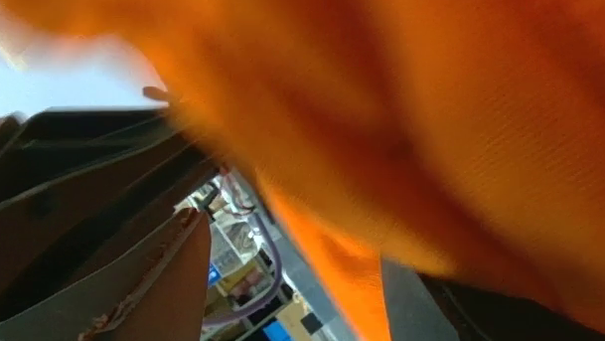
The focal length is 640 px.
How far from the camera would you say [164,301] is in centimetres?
10.4

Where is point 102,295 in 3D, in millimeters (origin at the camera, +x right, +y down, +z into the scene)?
(-29, 18, 92)

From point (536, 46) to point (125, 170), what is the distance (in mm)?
152

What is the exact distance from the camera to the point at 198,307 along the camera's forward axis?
134mm

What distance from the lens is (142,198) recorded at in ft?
0.708

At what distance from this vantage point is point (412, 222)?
0.108 metres

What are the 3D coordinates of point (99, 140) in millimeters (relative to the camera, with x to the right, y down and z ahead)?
(-73, -11, 229)

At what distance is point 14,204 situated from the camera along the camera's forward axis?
185 millimetres

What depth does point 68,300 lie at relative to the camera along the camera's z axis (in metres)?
0.092

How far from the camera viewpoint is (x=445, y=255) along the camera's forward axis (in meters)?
0.106

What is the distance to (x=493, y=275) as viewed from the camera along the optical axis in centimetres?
10.1

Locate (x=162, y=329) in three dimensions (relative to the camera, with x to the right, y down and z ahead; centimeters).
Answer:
(-2.2, 2.5, 10.2)

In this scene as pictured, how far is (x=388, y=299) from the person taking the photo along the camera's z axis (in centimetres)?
13.5

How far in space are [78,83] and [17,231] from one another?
2.321ft
